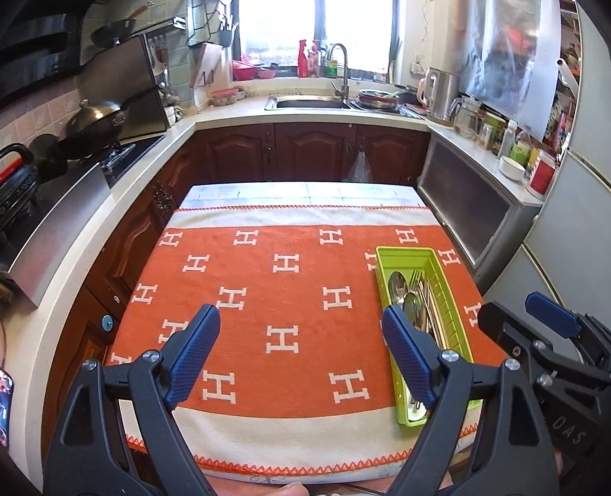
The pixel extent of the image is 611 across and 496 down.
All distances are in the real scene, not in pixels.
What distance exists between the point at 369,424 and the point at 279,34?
5.956 feet

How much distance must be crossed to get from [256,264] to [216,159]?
782 mm

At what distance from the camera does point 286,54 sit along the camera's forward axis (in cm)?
118.6

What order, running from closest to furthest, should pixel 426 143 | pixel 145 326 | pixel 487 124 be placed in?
pixel 145 326 → pixel 487 124 → pixel 426 143

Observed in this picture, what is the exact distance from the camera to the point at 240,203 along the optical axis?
1.922 ft

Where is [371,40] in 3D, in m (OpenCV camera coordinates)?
(0.456, -1.397, 1.141)

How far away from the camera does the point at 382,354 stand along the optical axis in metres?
0.320

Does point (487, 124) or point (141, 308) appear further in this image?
point (487, 124)

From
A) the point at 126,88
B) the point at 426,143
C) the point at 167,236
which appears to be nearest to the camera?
the point at 167,236

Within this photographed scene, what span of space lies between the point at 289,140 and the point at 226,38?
2.564 ft

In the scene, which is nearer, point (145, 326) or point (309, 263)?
point (145, 326)

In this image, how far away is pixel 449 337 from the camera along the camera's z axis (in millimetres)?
317

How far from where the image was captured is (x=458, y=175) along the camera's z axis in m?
0.818

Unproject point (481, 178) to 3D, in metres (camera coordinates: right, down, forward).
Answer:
(0.642, -0.246, 0.680)

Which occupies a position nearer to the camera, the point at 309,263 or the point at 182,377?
the point at 182,377

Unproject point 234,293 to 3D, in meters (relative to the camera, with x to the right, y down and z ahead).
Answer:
(-0.119, 0.078, 0.391)

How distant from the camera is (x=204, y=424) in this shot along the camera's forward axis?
231 mm

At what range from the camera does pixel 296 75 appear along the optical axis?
1.271m

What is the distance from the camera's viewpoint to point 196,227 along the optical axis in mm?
510

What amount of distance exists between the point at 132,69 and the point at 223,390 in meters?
1.025

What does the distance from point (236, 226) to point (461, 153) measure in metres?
0.854

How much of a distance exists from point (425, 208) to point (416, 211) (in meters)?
0.038

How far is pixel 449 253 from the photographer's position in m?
0.475
